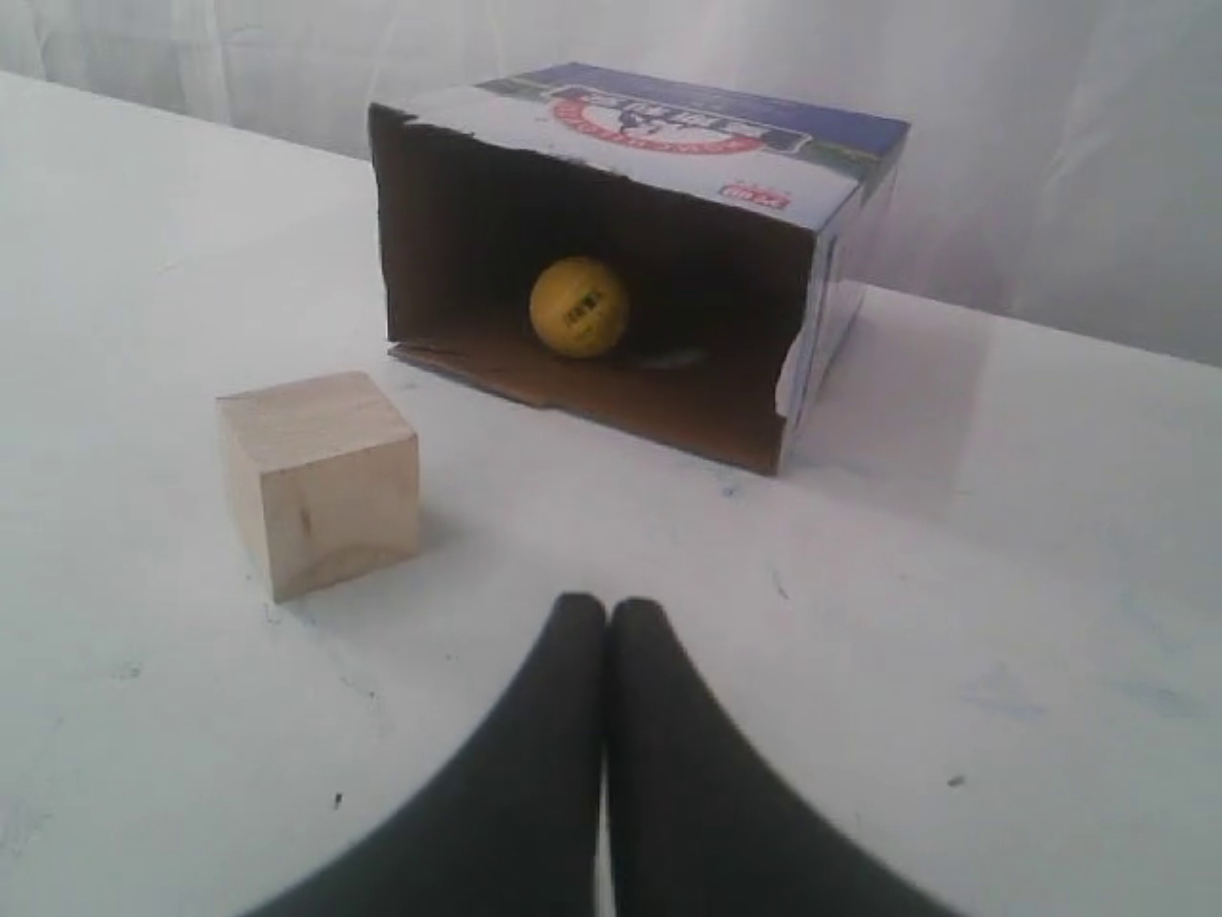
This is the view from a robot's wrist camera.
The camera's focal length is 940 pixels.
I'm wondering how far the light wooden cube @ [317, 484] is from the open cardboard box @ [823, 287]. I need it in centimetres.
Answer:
Roughly 24.5 centimetres.
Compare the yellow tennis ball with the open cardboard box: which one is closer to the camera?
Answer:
The open cardboard box.
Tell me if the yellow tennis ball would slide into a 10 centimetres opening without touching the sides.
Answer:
Yes.
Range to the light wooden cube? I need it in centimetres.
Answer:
Roughly 35.3 centimetres.
